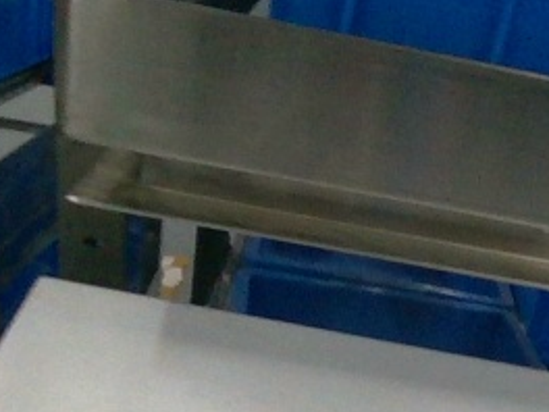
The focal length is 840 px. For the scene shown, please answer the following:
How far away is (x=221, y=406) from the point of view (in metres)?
0.425

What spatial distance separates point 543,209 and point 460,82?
0.242ft

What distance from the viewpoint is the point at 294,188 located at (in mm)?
420

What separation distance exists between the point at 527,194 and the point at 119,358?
0.227 metres

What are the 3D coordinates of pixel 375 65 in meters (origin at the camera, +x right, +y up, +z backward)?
(0.044, 0.060, -0.370)

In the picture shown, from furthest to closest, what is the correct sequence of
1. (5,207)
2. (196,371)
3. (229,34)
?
(5,207) → (196,371) → (229,34)

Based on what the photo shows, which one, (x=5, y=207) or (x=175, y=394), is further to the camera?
(x=5, y=207)

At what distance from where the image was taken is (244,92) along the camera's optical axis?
381 millimetres

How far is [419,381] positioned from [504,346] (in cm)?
54.2

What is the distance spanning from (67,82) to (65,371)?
147mm

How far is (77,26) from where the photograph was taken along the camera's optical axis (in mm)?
381

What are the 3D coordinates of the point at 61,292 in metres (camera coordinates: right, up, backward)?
(-0.122, -0.051, -0.484)

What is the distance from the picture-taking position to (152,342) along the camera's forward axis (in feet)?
1.505

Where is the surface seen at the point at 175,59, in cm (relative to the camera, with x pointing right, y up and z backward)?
(-4.2, 6.3, -38.0)

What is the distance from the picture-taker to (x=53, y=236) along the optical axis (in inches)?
27.31

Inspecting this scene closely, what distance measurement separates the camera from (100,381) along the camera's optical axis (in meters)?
0.429

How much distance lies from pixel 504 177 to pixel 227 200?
5.37 inches

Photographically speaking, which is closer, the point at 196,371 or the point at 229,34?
the point at 229,34

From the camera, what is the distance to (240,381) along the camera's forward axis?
442 mm

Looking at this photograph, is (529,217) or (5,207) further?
(5,207)

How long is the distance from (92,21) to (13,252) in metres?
0.328

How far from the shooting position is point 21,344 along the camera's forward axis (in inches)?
17.53

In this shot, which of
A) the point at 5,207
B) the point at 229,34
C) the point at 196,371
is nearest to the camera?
the point at 229,34
